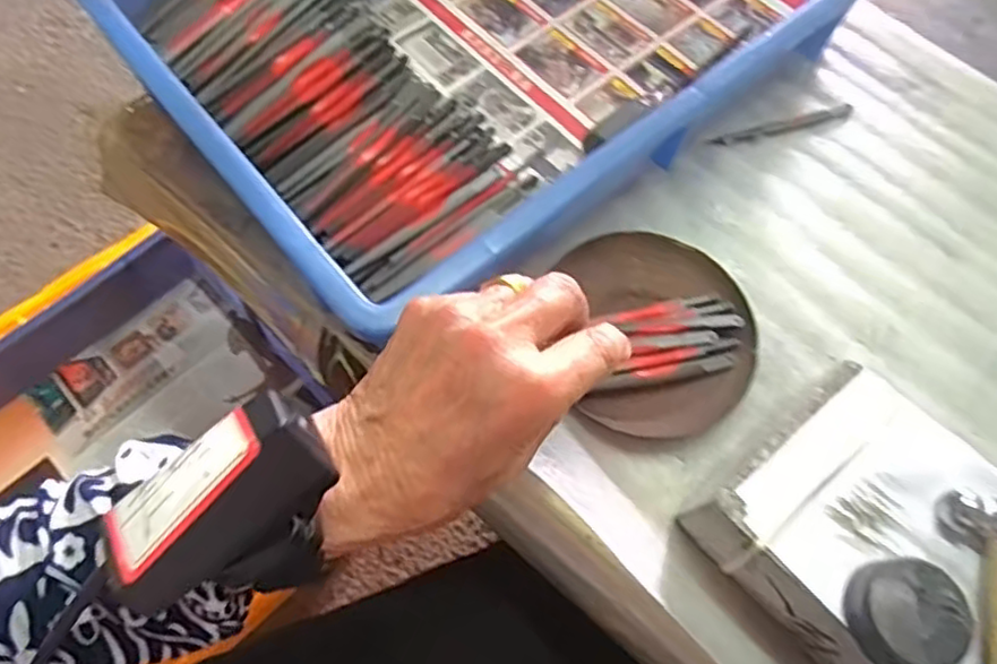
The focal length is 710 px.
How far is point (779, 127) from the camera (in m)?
0.460
